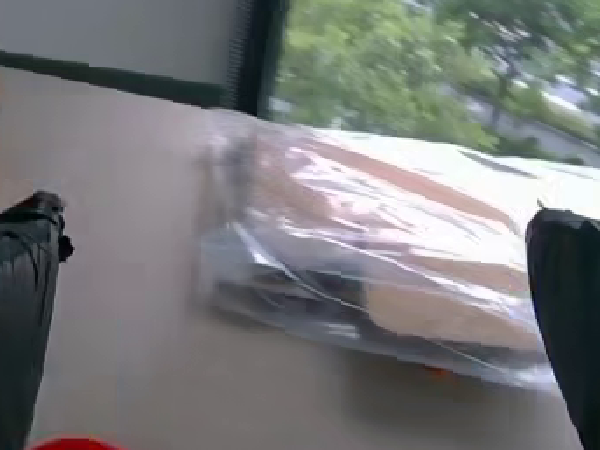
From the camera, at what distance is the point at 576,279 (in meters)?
0.091

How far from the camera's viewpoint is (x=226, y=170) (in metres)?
0.450

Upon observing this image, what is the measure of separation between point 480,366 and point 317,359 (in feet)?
0.243

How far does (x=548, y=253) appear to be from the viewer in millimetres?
99

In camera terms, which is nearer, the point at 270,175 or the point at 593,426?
the point at 593,426

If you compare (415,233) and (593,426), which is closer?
(593,426)

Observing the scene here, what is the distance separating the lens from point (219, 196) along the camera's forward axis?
16.80 inches

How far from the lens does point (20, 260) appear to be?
0.077m

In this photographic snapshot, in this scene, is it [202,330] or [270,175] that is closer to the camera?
[202,330]

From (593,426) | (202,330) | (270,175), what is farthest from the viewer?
(270,175)

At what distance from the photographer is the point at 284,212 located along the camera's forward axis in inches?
16.01

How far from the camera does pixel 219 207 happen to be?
0.416 meters

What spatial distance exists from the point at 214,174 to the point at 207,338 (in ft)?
0.472

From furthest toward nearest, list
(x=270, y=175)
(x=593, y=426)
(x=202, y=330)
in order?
(x=270, y=175) > (x=202, y=330) > (x=593, y=426)

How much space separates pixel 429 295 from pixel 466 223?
86 mm

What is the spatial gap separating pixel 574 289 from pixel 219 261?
0.295 metres

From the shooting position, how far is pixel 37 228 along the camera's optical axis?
0.087 m

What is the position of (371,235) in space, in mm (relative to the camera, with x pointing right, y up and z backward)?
(40, -5, -404)

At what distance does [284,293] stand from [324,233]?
0.168 ft

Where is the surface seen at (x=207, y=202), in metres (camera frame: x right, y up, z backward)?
(-0.057, 0.014, -0.420)

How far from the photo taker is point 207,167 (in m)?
0.454

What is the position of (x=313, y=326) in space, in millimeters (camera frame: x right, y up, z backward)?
(6, -50, -347)

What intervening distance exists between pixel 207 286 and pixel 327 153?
16.1 cm
